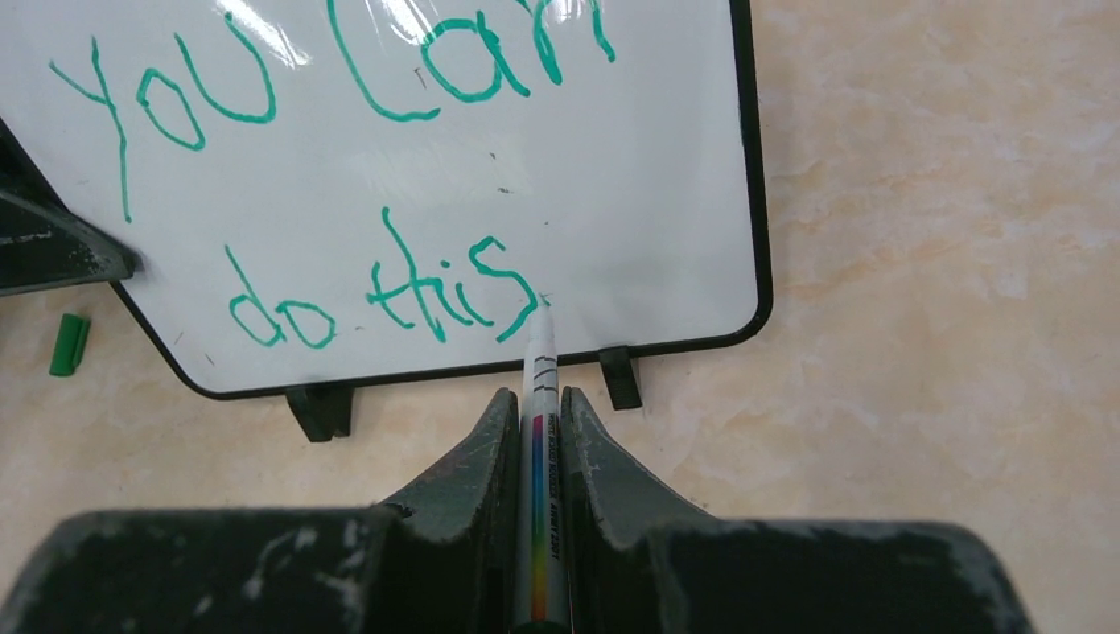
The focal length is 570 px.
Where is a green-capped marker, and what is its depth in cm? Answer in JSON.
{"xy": [75, 324], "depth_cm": 37.4}
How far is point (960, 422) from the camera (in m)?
0.233
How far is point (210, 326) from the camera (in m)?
0.278
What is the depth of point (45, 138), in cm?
23.5
